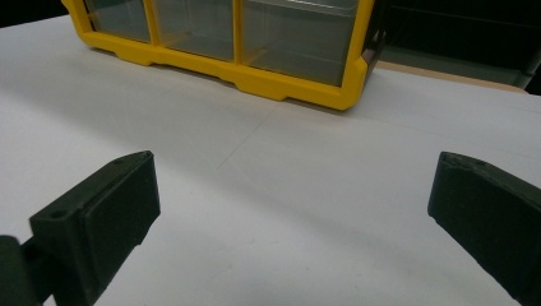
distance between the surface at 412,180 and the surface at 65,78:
38.1 centimeters.
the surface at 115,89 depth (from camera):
30.5 centimeters.
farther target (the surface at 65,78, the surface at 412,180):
The surface at 65,78.
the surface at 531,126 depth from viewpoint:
27.2 centimeters.
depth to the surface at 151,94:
29.8 centimeters.
